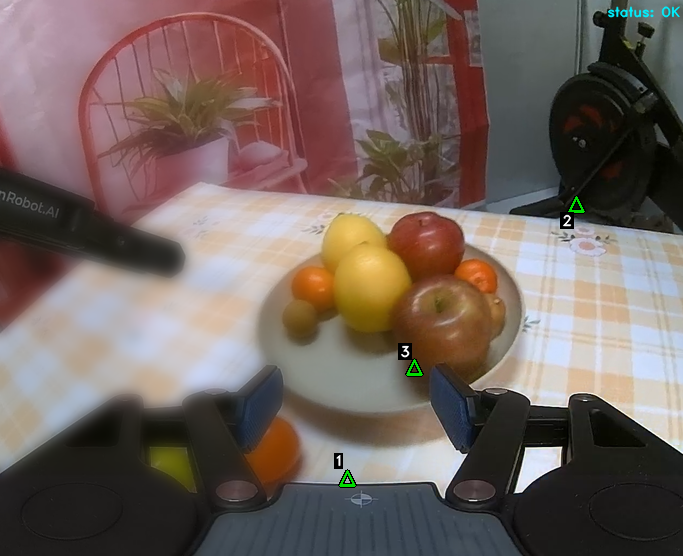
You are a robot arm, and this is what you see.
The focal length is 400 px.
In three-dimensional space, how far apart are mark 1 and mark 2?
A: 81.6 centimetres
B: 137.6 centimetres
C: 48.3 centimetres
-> B
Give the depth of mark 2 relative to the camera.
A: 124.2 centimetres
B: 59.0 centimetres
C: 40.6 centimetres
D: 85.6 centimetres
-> A
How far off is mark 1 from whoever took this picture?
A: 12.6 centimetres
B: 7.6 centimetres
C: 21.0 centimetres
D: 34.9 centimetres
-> C
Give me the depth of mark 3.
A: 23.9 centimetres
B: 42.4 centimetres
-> A
